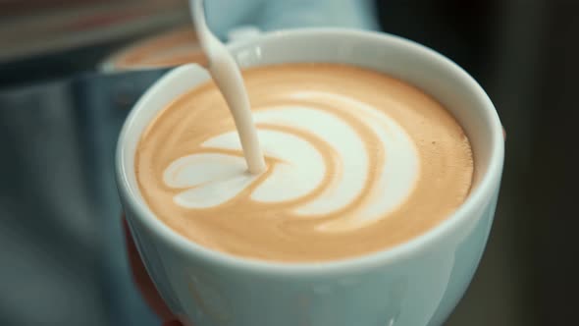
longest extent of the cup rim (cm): 10
